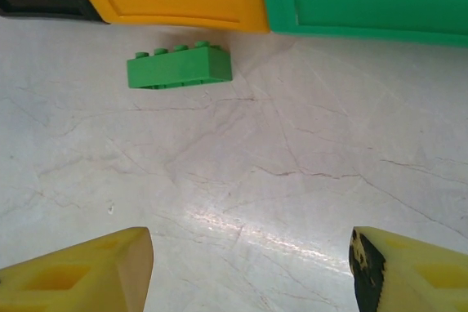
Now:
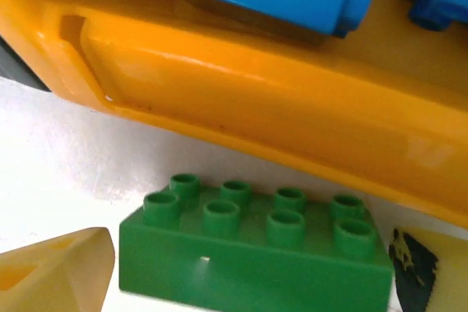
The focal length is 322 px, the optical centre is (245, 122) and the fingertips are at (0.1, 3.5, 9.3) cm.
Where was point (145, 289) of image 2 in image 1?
[137, 85]
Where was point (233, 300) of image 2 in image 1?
[163, 76]
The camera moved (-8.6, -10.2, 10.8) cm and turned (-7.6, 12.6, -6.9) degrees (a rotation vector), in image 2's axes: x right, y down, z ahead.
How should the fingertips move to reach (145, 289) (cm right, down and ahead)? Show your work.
Match in image 1: (137, 85)
Lens distortion: small
With the camera's turn undone = (137, 85) rotated by (7.6, -12.6, 6.9) degrees = (55, 15)
Parallax in y = 15 - 289 = -274 px
Pixels from centre = 15 - 122 = -107 px
Depth = (focal length * move down - pixels from centre * move ahead) / parallax = (322 * (-10.2) - (-107) * 10.8) / (-274) = (-3284.4 - (-1155.6)) / (-274) = -2128.8 / (-274) = 7.8 cm
Right of the camera = (x - centre x) * depth / focal length = (145 - 245) * 7.8 / 322 = -2.4 cm
Down from the camera = (y - centre y) * depth / focal length = (289 - 122) * 7.8 / 322 = 4.0 cm
Offset = (right, down, depth) - fingertips = (-2.4, 4.0, 7.8) - (0.1, 3.5, 9.3) = (-2.5, 0.5, -1.5) cm
Between the fingers? maybe
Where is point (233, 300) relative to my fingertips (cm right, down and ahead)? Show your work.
Match in image 1: (163, 76)
Lens distortion: small
With the camera's turn undone = (163, 76) rotated by (7.6, -12.6, 6.9) degrees = (88, 10)
Parallax in y = 10 - 300 = -290 px
Pixels from centre = 10 - 122 = -112 px
Depth = (focal length * move down - pixels from centre * move ahead) / parallax = (322 * (-10.2) - (-112) * 10.8) / (-290) = (-3284.4 - (-1209.6)) / (-290) = -2074.8 / (-290) = 7.2 cm
Right of the camera = (x - centre x) * depth / focal length = (233 - 245) * 7.2 / 322 = -0.3 cm
Down from the camera = (y - centre y) * depth / focal length = (300 - 122) * 7.2 / 322 = 4.0 cm
Offset = (right, down, depth) - fingertips = (-0.3, 4.0, 7.2) - (0.1, 3.5, 9.3) = (-0.4, 0.5, -2.1) cm
Between the fingers? yes
